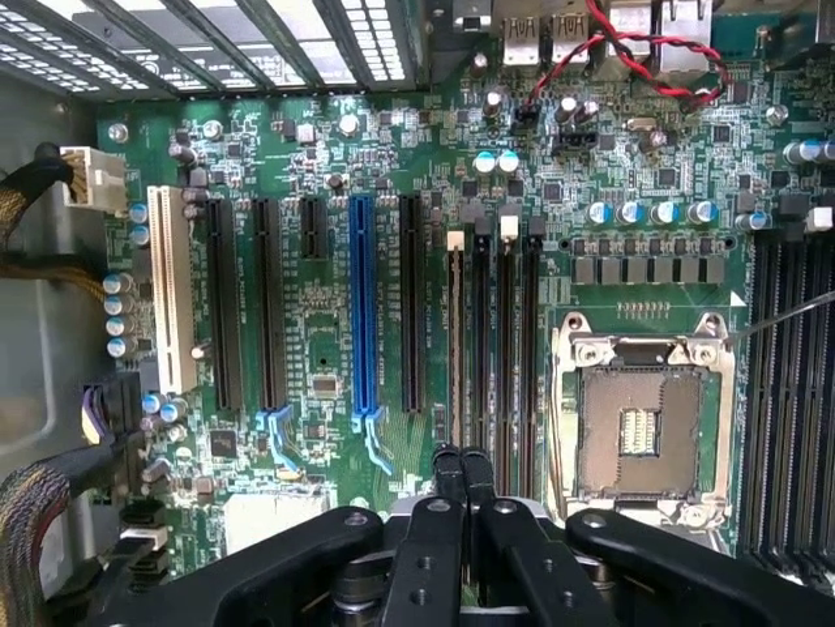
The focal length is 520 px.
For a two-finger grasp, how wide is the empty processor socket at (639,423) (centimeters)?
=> 4.8 cm
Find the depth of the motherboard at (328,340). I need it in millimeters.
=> 223 mm
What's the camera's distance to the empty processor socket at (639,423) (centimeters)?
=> 21.7 cm
